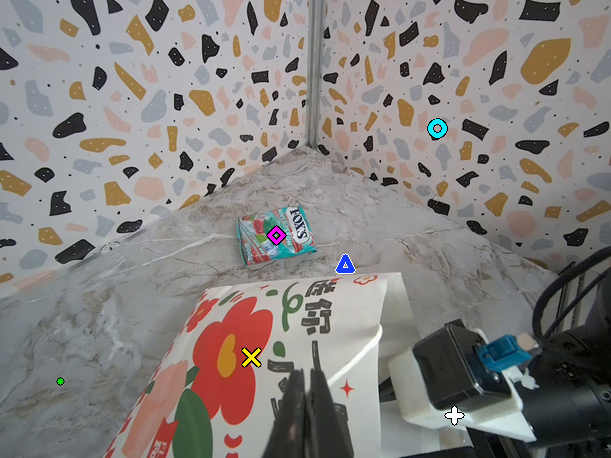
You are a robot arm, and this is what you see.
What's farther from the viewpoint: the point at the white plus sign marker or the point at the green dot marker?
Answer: the point at the green dot marker
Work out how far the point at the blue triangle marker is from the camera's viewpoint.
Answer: 20.0 inches
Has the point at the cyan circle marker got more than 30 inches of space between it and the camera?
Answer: no
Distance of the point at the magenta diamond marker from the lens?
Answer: 19.8 inches
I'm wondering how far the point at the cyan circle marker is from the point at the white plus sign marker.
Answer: 24.4 inches
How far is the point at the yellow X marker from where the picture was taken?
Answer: 7.5 inches
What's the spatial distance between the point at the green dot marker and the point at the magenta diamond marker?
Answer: 14.6 inches
